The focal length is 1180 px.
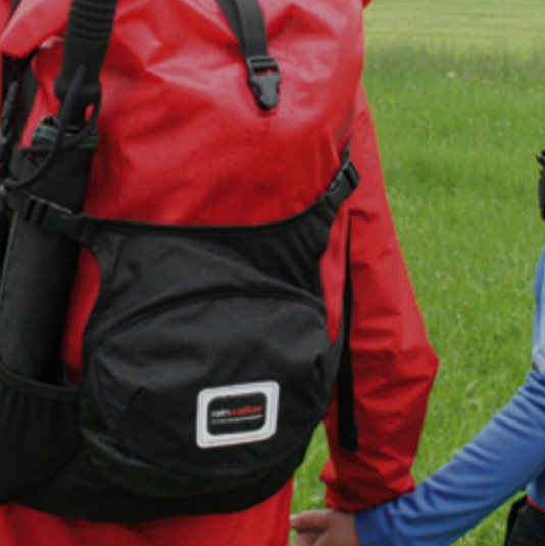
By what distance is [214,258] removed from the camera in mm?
1586

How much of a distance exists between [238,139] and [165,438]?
41 centimetres

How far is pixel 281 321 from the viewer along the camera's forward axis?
1.64 meters

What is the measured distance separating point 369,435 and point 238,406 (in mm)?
653

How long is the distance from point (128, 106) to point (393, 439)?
98 centimetres

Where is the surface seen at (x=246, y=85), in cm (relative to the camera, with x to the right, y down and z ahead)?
(-3, -24, 154)

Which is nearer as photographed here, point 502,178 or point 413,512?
point 413,512

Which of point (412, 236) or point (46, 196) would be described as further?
point (412, 236)

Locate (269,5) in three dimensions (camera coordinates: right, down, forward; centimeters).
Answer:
(0, -37, 162)

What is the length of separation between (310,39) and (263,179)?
215mm

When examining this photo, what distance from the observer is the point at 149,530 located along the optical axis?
75.7 inches

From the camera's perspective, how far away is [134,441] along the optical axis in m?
1.62

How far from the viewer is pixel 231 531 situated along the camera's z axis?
1.98 meters

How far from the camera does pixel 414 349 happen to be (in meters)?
2.17

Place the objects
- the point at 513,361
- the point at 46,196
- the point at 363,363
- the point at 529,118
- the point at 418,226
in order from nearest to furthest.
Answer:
1. the point at 46,196
2. the point at 363,363
3. the point at 513,361
4. the point at 418,226
5. the point at 529,118

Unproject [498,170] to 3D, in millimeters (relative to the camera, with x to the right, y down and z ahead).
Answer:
(1792, -807, 9245)

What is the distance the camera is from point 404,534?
87.1 inches

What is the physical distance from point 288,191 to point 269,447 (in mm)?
362

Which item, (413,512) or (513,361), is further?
(513,361)

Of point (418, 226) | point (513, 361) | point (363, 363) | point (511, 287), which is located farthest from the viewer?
point (418, 226)

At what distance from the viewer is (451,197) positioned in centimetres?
859

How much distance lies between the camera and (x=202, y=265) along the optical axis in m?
1.58
